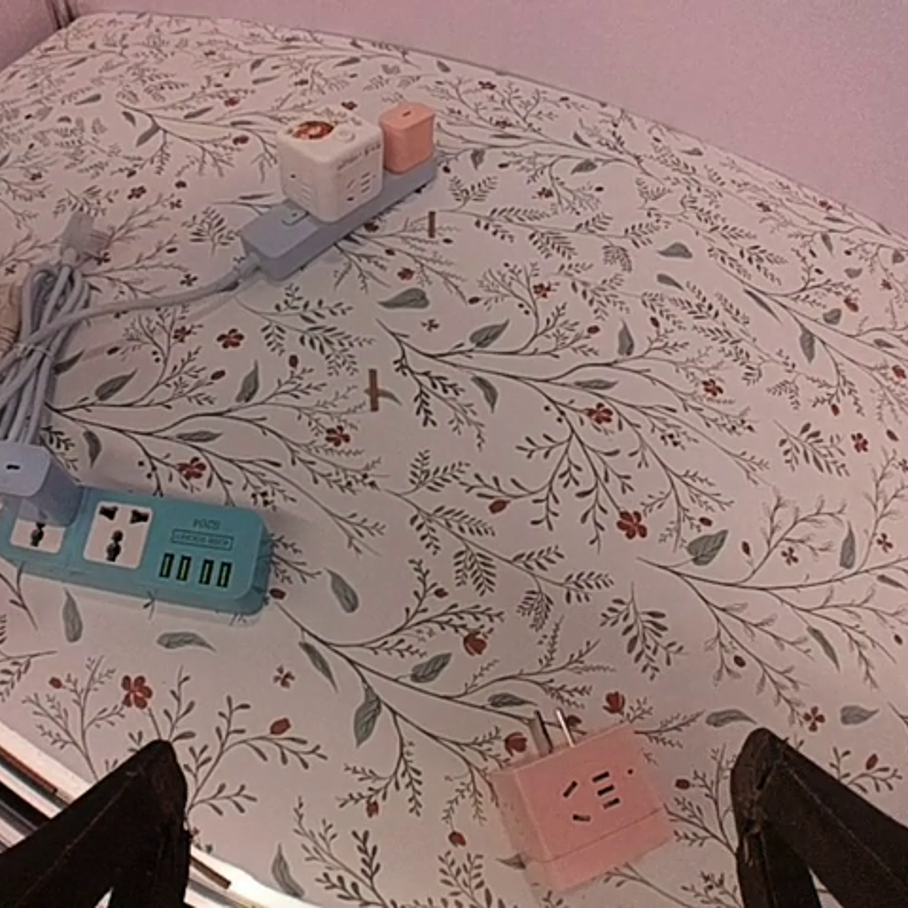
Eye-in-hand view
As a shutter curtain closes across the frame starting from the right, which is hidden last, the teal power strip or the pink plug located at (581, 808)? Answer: The teal power strip.
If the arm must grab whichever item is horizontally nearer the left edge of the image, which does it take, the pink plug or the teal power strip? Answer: The teal power strip.
